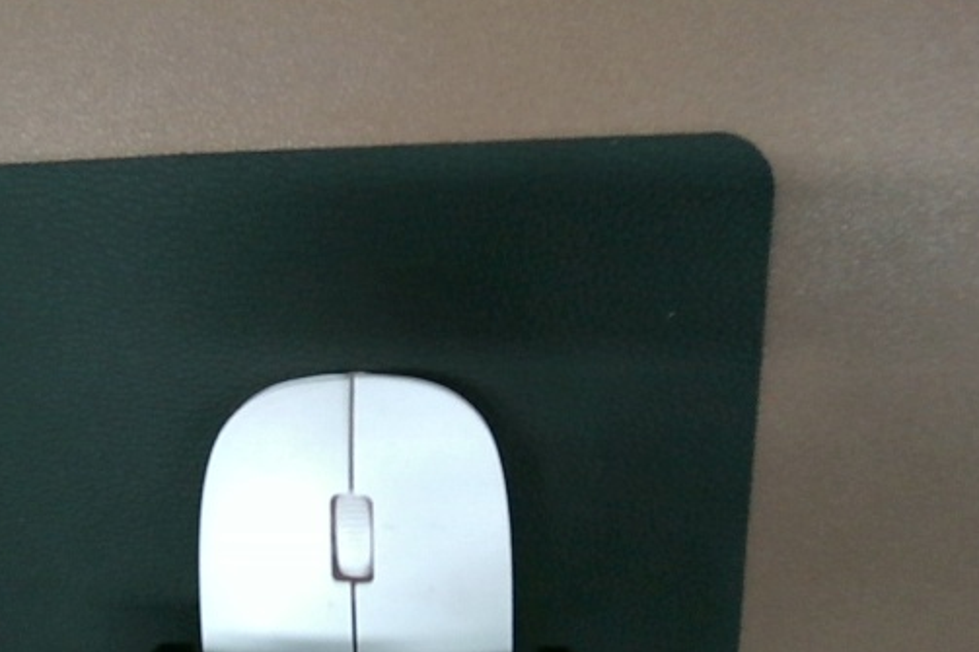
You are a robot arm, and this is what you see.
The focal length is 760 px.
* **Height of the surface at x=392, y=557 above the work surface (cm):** 2.1
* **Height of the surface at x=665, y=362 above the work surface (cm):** 0.0
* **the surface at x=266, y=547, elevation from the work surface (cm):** 2.0
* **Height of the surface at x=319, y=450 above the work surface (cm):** 1.8
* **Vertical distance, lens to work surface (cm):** 14.5
